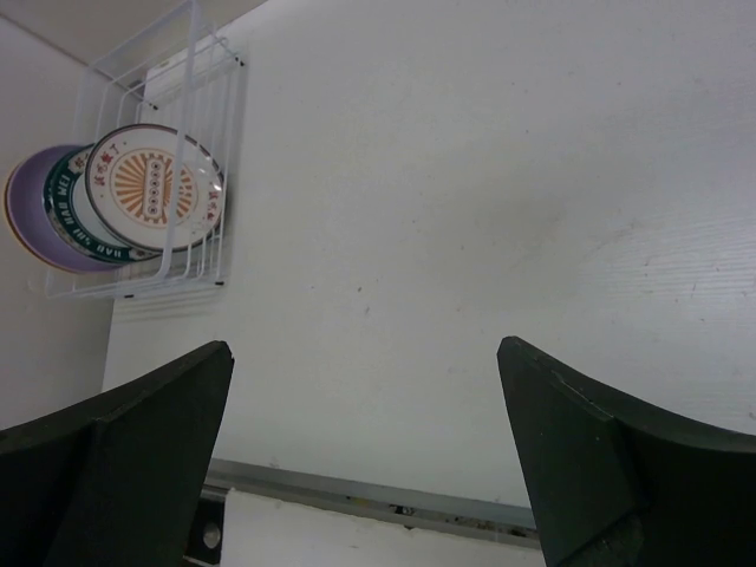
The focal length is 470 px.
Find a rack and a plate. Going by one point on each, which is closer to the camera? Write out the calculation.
Rack: at (148, 76), depth ≈ 89.4 cm
Plate: at (75, 219), depth ≈ 63.1 cm
Compare the depths: 63.1 < 89.4
Closer: plate
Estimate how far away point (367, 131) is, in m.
0.568
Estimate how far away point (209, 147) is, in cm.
74.0
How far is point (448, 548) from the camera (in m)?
0.425
